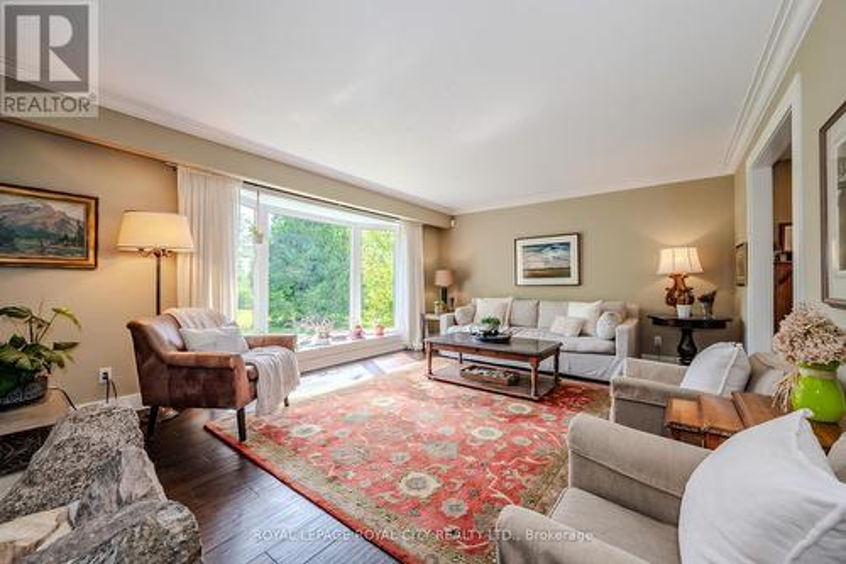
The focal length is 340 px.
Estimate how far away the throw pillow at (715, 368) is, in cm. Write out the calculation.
Opposite edges: (685, 371), (750, 371)
Real span ≈ 31.0 cm
Span in the image = 750 - 685 = 65 px
Depth = focal length * real span / span in the image = 340 * 31.0 / 65 = 162.2 cm
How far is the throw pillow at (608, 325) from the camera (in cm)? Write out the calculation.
Opposite edges: (608, 310), (608, 340)
Real span ≈ 32.6 cm
Span in the image = 340 - 310 = 30 px
Depth = focal length * real span / span in the image = 340 * 32.6 / 30 = 369.5 cm
